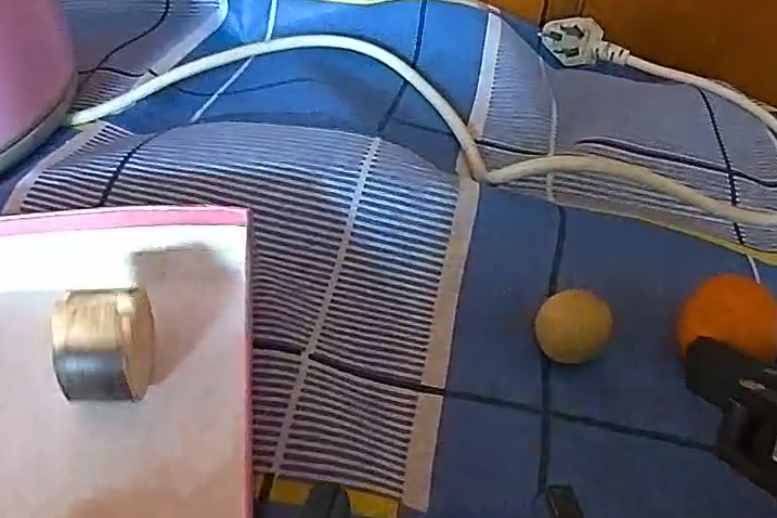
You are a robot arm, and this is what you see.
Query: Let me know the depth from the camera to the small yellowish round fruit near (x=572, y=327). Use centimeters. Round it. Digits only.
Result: 22
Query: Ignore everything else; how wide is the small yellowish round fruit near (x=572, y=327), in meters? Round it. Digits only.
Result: 0.03
